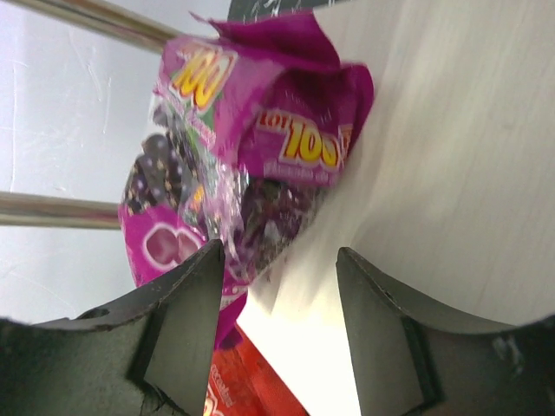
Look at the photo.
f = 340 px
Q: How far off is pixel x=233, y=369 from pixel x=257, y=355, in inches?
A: 0.9 inches
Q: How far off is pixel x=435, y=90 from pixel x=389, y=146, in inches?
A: 1.0 inches
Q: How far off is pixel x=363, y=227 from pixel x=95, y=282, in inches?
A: 22.0 inches
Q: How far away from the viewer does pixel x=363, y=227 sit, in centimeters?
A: 14.7 centimeters
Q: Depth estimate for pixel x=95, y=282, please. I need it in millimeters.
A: 569 millimeters
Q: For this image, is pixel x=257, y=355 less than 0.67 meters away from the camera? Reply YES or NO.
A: YES
